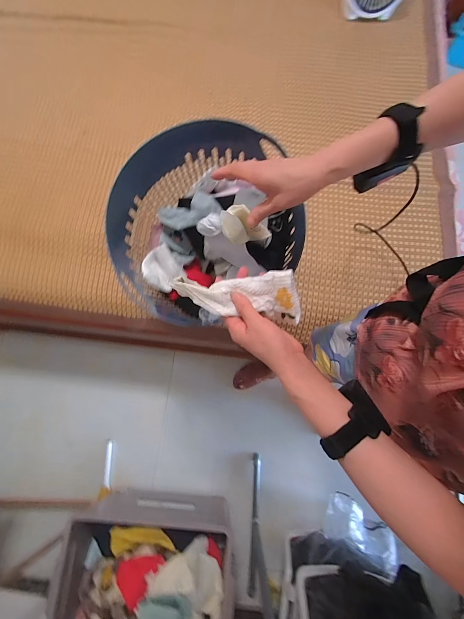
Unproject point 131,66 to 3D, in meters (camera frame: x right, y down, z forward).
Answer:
(-0.428, -1.035, 1.209)

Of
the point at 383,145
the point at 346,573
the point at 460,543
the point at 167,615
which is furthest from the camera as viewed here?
the point at 346,573

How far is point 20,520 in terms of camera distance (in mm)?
1162

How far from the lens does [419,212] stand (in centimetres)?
81.5

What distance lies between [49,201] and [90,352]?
2.155ft

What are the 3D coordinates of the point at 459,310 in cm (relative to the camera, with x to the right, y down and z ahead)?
(19.8, 0.1, 24.7)

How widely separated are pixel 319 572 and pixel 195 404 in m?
0.702

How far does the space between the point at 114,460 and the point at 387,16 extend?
1.954 meters

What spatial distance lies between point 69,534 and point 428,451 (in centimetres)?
97.4

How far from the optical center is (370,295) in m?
0.770

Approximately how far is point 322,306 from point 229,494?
0.883 m

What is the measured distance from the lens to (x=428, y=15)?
1145 mm

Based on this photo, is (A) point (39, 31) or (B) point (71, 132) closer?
(B) point (71, 132)

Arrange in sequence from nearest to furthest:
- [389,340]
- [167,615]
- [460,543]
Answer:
[460,543] → [389,340] → [167,615]

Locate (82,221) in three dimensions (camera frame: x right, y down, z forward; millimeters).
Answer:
(-434, -255, 823)

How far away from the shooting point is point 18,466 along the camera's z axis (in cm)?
115.0

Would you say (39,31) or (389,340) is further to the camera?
(39,31)

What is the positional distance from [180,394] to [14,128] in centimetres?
115.7

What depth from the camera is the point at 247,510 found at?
1.126 m

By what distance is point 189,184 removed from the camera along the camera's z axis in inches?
26.40

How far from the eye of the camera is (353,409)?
31.0 centimetres

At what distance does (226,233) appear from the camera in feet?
1.556

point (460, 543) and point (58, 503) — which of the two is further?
point (58, 503)
